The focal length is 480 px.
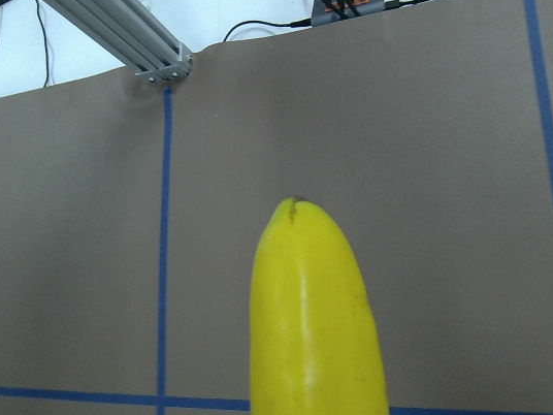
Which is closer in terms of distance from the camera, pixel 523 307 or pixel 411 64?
pixel 523 307

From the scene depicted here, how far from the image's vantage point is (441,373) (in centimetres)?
41.1

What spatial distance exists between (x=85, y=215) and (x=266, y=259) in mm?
505

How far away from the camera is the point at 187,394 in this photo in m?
0.496

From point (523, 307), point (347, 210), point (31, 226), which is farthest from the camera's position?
point (31, 226)

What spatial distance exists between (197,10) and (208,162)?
29.9 centimetres

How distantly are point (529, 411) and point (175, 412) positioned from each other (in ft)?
1.094

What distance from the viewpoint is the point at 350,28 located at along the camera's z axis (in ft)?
1.701

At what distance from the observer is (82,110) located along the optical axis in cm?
64.6

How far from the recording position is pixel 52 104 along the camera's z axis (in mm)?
672

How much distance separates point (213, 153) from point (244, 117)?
5.5cm

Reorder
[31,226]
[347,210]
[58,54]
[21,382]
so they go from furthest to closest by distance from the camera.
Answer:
[58,54] > [31,226] > [21,382] > [347,210]

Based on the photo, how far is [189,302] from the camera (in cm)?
52.0

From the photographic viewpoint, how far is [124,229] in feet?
1.889

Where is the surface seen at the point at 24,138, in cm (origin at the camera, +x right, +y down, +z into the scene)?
(-36.0, -9.8, 67.8)

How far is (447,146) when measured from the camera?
1.481 ft

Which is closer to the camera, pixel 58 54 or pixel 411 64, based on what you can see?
pixel 411 64

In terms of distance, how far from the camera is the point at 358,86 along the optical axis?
500 millimetres

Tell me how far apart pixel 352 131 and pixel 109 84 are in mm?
346

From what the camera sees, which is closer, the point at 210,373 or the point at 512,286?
the point at 512,286

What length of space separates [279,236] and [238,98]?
16.42 inches

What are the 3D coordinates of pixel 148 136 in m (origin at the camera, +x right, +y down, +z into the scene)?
(-0.160, -0.088, 0.592)

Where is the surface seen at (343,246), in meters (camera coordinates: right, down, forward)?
(0.023, 0.013, 0.162)
